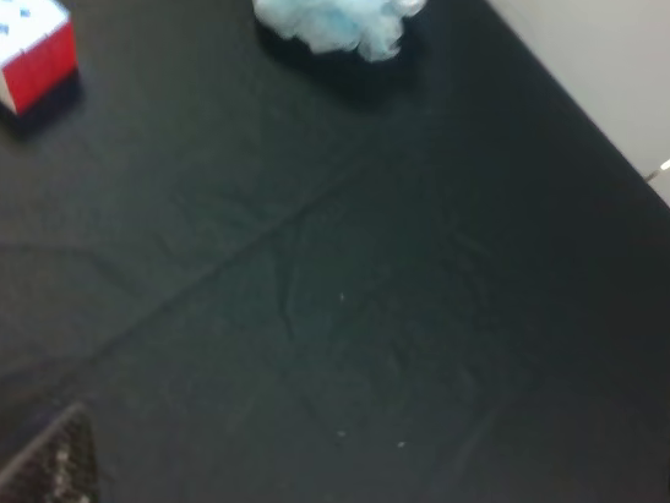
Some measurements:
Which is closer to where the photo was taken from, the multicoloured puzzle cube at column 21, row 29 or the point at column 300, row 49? The multicoloured puzzle cube at column 21, row 29, I think.
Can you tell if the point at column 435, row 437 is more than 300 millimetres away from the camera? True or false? True.
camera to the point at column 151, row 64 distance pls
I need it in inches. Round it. Depth: 22 inches.
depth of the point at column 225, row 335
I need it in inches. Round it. 20 inches, roughly.
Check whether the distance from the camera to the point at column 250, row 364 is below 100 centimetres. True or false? True.
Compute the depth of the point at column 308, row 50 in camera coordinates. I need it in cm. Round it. 61 centimetres from the camera.
